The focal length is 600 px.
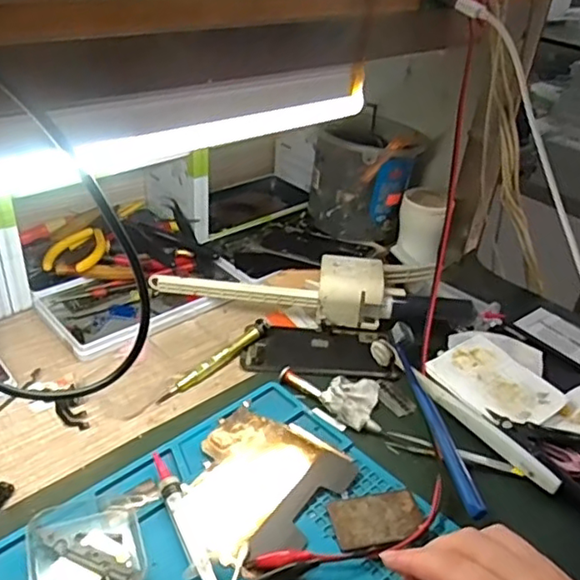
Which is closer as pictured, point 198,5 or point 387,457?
point 198,5

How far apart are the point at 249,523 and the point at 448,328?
0.284 metres

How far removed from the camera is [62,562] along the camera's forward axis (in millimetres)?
348

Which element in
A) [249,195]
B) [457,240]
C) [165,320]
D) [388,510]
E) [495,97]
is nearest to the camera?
[388,510]

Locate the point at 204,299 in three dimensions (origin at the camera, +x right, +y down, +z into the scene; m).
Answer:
(-0.083, 0.009, 0.584)

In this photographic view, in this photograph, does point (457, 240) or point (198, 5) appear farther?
point (457, 240)

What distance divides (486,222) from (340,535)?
15.55 inches

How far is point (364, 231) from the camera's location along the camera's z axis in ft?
2.254

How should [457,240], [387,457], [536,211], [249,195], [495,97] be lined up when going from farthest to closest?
[536,211], [249,195], [457,240], [495,97], [387,457]

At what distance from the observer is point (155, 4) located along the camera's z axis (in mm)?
295

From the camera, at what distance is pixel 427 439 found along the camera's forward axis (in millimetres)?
453

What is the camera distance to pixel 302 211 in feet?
2.374

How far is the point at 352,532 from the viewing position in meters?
0.389

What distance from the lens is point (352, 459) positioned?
0.439 metres

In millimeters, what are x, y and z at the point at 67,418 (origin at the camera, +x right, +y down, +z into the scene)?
(-170, 98, 459)

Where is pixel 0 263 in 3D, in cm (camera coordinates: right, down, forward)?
(-25.0, -2.3, 52.0)

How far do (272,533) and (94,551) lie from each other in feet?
0.352

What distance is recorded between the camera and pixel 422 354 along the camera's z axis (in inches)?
21.16

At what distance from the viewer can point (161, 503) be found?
0.390m

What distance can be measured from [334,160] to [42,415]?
0.387 m

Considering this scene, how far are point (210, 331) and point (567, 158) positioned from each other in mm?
926

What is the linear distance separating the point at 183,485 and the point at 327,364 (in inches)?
6.95
